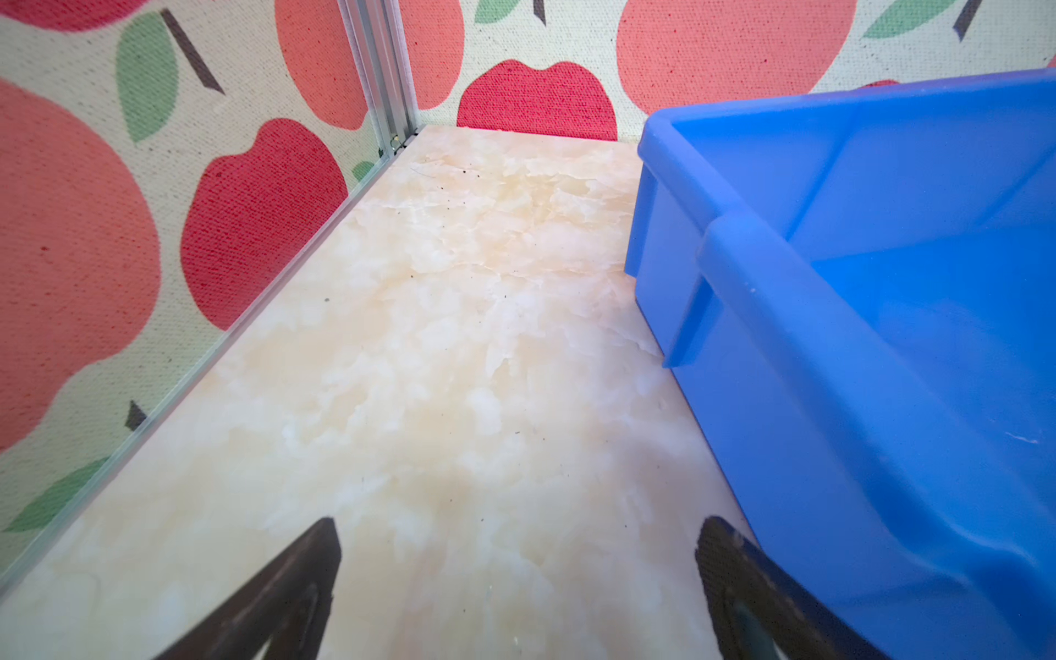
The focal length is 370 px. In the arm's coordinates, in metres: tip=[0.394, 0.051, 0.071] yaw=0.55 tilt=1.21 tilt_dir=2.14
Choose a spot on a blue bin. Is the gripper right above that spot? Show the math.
Blue bin: at (841, 253)
Spot straight below the gripper: (524, 583)
Error right in the picture ≈ 0.208 m
Error up in the picture ≈ 0.162 m
Picture right, in the arm's axes = (cos(yaw), sin(yaw)) = (cos(0.55), sin(0.55)) = (0.853, 0.523)
Picture up, in the arm's axes = (-sin(yaw), cos(yaw)) = (-0.523, 0.853)
Move = error right * picture right + error up * picture up = 0.208 * (0.853, 0.523) + 0.162 * (-0.523, 0.853) = (0.093, 0.247) m
New position = tip + move = (0.394, 0.051) + (0.093, 0.247) = (0.487, 0.298) m
Distance to move = sqrt(0.093^2 + 0.247^2) = 0.264 m
Lined up (within 0.02 m)? 0.264 >= 0.02, so no
